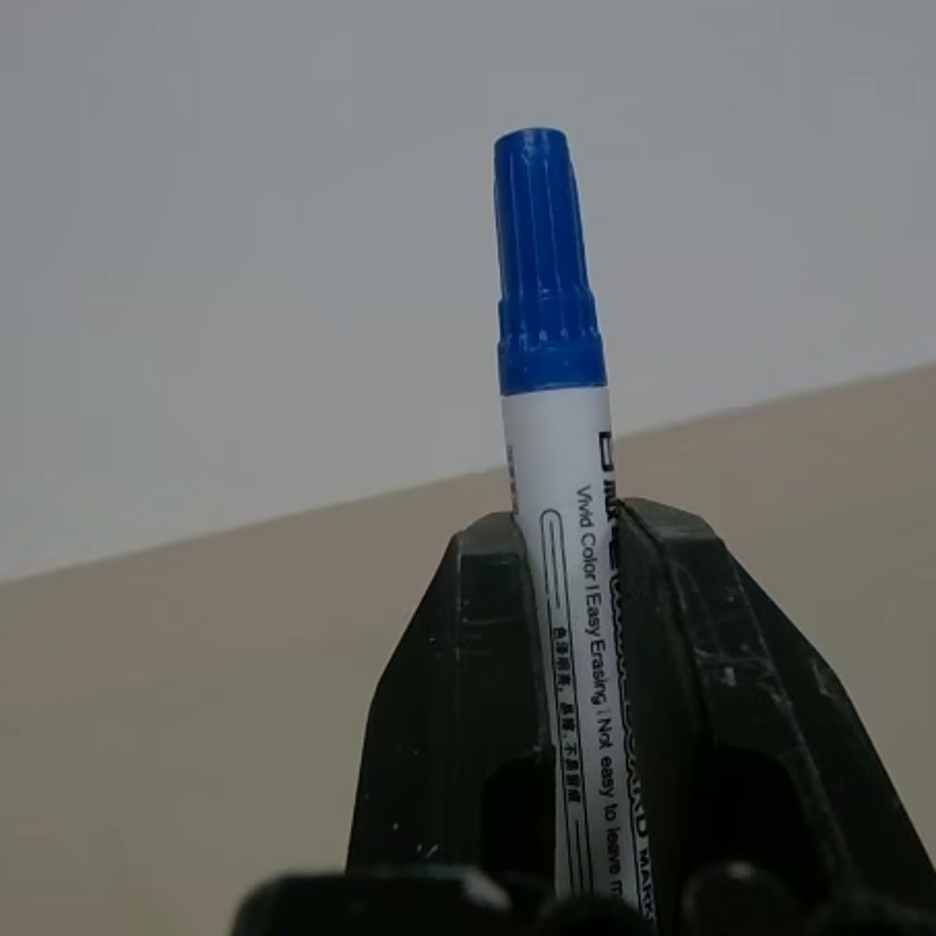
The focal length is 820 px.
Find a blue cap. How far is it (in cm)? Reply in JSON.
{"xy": [552, 348], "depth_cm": 9.4}
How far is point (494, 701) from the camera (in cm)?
6.5
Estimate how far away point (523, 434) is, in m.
0.094
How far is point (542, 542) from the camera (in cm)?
9.2
